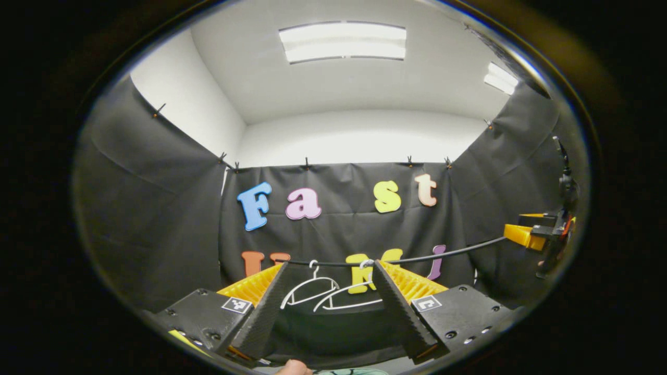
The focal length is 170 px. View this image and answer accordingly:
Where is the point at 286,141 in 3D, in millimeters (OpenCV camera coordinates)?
(-595, -721, 1995)

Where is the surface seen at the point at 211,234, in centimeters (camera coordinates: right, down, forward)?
(-70.8, 28.7, 75.0)

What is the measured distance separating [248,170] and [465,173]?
1540mm

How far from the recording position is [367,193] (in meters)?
1.011

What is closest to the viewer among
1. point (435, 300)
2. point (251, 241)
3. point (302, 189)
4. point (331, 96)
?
point (435, 300)

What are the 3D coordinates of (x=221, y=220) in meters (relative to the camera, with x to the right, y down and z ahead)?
(-0.698, 0.209, 0.864)

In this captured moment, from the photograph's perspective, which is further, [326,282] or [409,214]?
[409,214]

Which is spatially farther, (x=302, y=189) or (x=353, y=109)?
(x=353, y=109)

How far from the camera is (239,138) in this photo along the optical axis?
2.084 meters

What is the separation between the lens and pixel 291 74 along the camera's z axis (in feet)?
4.984

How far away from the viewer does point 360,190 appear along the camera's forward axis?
102.2cm

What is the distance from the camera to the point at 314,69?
147.9 centimetres

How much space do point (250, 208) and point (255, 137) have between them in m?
1.648

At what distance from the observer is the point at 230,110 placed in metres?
1.805

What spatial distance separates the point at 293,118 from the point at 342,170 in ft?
5.373

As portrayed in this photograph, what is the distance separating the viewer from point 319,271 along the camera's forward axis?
791 mm

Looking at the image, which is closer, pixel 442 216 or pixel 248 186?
pixel 442 216

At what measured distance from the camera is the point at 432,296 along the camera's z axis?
0.065 m

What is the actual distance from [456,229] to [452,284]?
391 mm

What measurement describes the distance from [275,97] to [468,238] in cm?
267.0

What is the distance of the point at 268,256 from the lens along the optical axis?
32.03 inches

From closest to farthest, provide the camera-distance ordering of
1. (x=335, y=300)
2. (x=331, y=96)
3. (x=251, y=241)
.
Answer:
(x=335, y=300), (x=251, y=241), (x=331, y=96)

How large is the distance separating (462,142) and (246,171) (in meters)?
2.230
